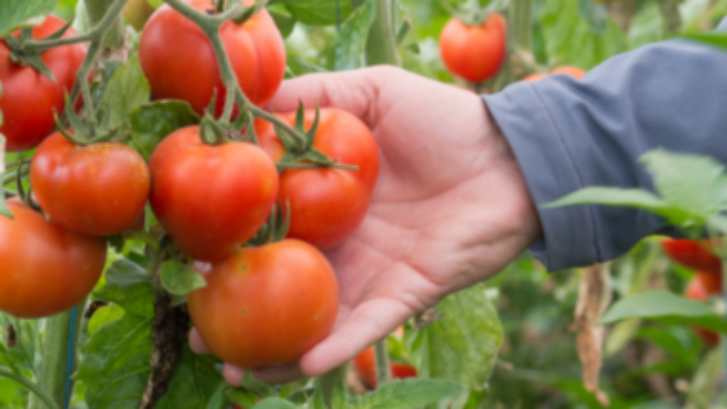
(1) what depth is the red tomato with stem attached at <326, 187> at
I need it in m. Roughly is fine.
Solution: Close to 0.85m.
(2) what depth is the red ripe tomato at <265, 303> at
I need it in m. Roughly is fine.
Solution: Close to 0.81m.
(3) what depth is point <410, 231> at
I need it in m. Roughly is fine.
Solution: Close to 0.99m.
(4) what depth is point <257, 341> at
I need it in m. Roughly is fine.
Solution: Close to 0.82m.
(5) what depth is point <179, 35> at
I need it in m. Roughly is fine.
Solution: Close to 0.82m.
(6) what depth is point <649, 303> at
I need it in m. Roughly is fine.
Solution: Close to 0.65m.
